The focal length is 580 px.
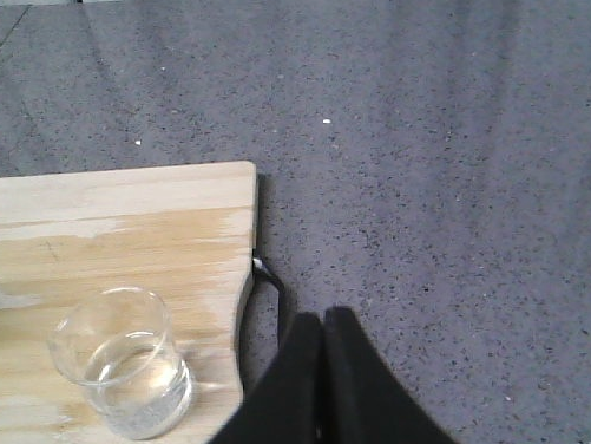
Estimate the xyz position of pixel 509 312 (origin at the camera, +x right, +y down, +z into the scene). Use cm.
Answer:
(12.3, 5.2, 33.1)

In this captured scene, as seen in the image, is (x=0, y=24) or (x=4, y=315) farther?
(x=0, y=24)

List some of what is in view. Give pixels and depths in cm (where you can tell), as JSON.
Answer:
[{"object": "thin black strap", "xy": [268, 276], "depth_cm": 35.3}, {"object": "beaker", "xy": [122, 380]}]

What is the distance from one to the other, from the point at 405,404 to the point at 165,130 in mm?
430

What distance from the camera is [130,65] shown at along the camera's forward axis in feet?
1.82

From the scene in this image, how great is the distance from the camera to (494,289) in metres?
0.34

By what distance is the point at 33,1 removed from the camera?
0.66 m

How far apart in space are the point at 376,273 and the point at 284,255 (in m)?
0.06

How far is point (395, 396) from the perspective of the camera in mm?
83

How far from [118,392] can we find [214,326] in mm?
69

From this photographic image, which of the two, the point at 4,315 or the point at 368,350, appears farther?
the point at 4,315

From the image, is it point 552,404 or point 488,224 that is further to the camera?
point 488,224

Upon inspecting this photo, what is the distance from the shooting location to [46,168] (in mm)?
460

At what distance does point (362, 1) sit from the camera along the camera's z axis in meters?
0.61

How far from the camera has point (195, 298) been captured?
0.34 metres

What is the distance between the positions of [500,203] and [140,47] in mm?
384

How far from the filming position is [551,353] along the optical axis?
31.1 cm

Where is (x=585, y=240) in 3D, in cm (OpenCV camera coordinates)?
(18.5, 1.2, 36.2)
